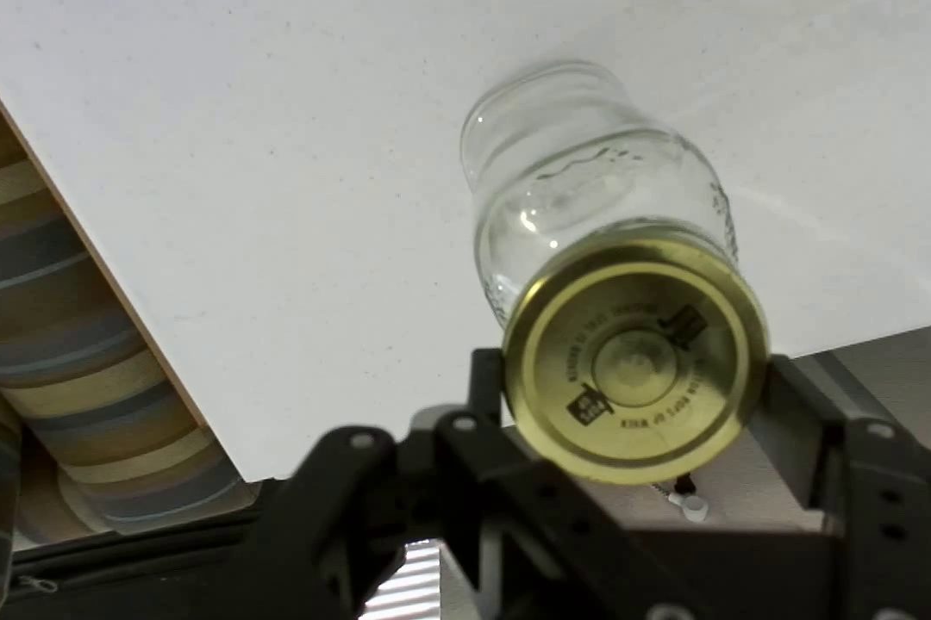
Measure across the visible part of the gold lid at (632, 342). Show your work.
Actual size ≈ 6.2 cm
Edge pixels: (614, 232), (656, 481)
Size in the image = √((656 − 614)² + (481 − 232)²) = 253 px
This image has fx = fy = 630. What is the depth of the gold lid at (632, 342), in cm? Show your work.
Depth = focal length × actual size / size in the image = 630 × 6.2 / 253 = 15.4 cm
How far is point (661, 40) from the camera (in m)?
0.30
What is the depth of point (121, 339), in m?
0.40
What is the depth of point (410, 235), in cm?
33.6
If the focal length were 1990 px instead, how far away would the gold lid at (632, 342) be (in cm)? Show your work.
Depth = focal length × actual size / size in the image = 1990 × 6.2 / 253 = 48.8 cm
